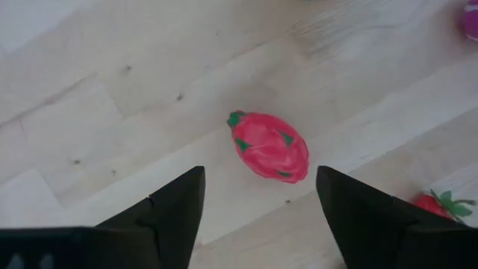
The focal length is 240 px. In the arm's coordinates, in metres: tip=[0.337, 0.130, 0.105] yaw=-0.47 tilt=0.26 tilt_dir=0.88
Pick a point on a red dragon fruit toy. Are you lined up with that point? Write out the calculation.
Red dragon fruit toy: pixel (269, 146)
Where the gripper would land: (249, 153)
Offset right in the picture ≈ 0.016 m
Offset up in the picture ≈ 0.005 m
Picture right, in the arm's axes = (cos(yaw), sin(yaw)) = (cos(-0.47), sin(-0.47)) = (0.892, -0.453)
Picture up, in the arm's axes = (-sin(yaw), cos(yaw)) = (0.453, 0.892)
Move = offset right * picture right + offset up * picture up = 0.016 * (0.892, -0.453) + 0.005 * (0.453, 0.892) = (0.017, -0.003) m
Goal = tip + move = (0.337, 0.130) + (0.017, -0.003) = (0.354, 0.127) m
Length of the move = sqrt(0.017^2 + (-0.003)^2) = 0.017 m
Lined up (within 0.02 m)? 0.017 < 0.02, so yes
